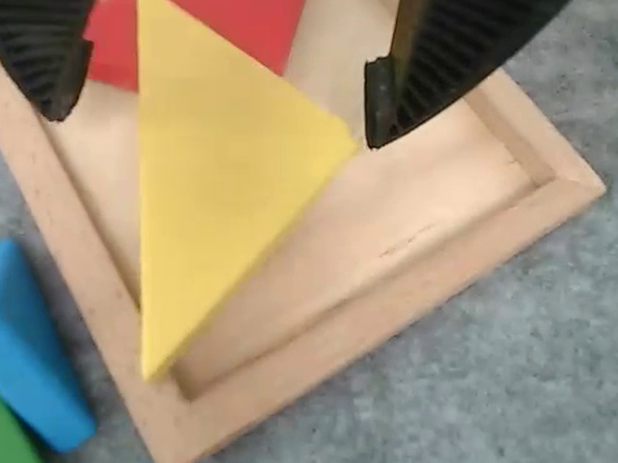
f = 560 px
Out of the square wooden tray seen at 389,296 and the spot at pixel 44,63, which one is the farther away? the square wooden tray seen at 389,296
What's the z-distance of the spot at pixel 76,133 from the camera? 16 centimetres
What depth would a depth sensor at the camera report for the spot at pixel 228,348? 13 centimetres
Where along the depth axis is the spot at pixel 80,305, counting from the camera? 13 centimetres
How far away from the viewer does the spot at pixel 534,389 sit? 13 centimetres
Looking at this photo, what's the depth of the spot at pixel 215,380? 13 centimetres
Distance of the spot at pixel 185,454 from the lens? 12 centimetres
